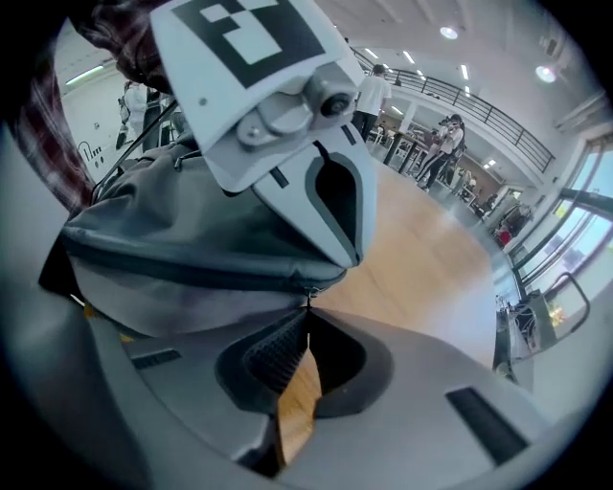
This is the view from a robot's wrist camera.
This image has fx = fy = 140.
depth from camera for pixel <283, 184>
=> about 0.108 m
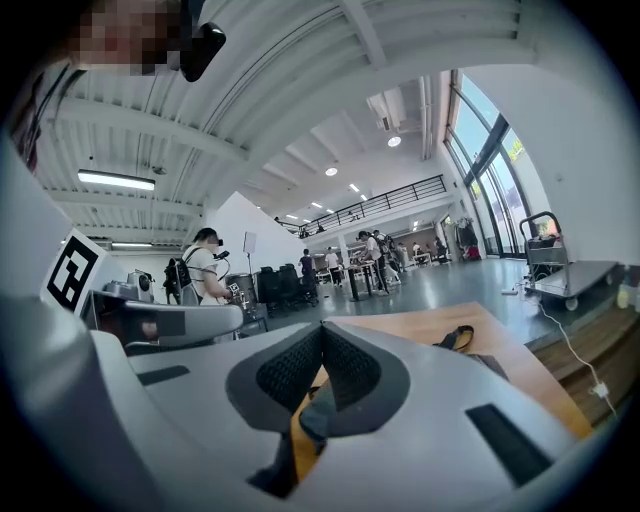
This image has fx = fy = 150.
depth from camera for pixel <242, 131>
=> about 1.518 m
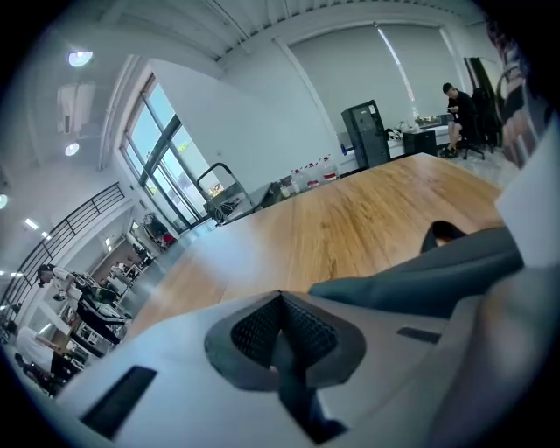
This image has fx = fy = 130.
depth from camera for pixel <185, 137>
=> about 2.516 m
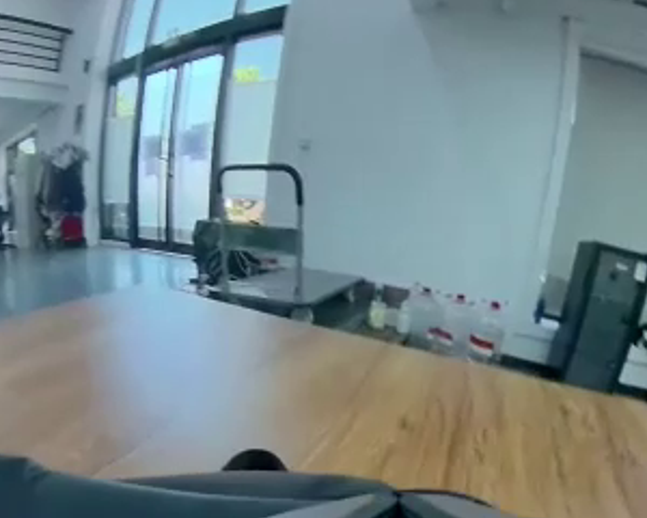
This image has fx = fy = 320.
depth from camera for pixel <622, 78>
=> about 1.775 m
